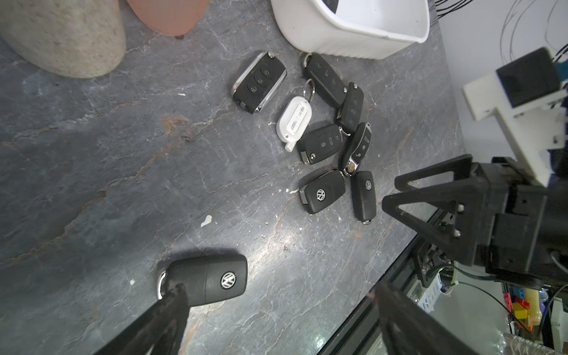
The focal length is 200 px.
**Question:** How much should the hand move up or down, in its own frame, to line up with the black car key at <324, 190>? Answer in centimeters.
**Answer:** 2.5 down

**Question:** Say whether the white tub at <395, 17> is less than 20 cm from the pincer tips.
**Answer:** No.

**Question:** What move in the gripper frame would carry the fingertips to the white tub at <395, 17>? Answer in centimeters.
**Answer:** 18.0 to the right, 16.0 up, 32.5 forward

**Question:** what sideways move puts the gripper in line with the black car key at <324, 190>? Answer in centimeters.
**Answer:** 4.9 to the right

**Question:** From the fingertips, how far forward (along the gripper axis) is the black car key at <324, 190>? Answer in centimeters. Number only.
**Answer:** 13.5

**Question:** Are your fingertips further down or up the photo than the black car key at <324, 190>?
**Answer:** Down.

